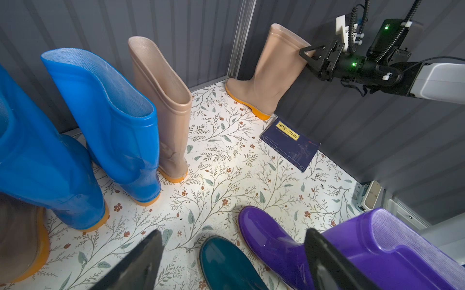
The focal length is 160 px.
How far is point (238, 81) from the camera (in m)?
0.67
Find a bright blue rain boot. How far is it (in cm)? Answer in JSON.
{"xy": [113, 113], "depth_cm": 18.1}
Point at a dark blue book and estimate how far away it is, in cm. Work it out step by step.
Location: (291, 144)
Edges: (266, 128), (312, 158)
Size in the image = sqrt((312 - 266)^2 + (158 - 128)^2) = 55 px
Physical size ≈ 18.7 cm
Depth = focal length * physical size / size in the image = 160 * 18.7 / 55 = 54.4 cm
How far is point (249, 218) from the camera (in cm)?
37.7
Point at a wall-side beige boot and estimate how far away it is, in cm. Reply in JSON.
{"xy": [158, 83], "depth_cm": 22.9}
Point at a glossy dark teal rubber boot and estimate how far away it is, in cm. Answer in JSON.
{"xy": [228, 270], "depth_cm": 29.4}
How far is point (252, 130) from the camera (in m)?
0.61
